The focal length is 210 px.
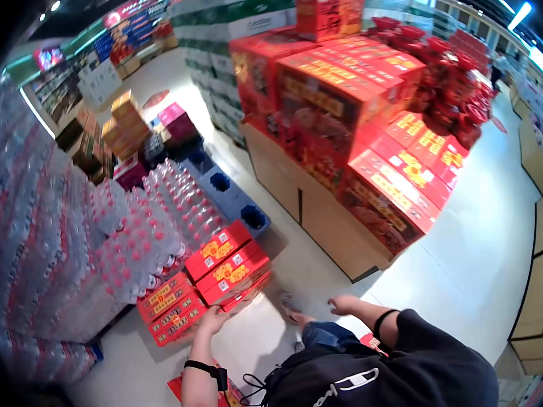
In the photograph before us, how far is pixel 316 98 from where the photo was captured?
61.1 cm

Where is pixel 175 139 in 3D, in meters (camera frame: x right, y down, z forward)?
(-0.948, -0.637, 1.845)

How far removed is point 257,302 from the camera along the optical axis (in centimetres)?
133.9

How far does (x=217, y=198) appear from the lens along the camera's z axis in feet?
5.41

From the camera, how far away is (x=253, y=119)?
120.0cm

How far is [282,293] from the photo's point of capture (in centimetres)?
131.3

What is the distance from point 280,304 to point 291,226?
2.039ft

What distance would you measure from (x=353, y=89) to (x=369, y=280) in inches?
50.39

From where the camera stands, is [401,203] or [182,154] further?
[182,154]

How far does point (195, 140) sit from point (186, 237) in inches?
45.53

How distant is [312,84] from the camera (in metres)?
0.58

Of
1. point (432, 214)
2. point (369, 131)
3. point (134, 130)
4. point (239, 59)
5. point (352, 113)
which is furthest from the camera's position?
point (134, 130)

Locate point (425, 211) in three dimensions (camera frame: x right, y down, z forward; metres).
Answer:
(0.538, 0.023, 0.590)

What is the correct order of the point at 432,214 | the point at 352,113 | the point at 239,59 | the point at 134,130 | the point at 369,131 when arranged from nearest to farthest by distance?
1. the point at 352,113
2. the point at 432,214
3. the point at 369,131
4. the point at 239,59
5. the point at 134,130

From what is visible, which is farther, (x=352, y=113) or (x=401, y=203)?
(x=401, y=203)

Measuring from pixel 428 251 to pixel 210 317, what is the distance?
177.0 centimetres

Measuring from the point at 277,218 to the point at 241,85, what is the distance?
3.512 ft

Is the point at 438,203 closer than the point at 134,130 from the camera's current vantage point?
Yes

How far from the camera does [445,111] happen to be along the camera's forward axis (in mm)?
784

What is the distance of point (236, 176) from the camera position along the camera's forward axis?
1.92 metres

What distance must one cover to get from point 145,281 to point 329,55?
132.2cm

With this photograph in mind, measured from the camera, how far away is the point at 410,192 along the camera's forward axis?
62.4 centimetres

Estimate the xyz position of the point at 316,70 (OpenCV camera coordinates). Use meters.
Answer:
(0.138, -0.431, 0.568)
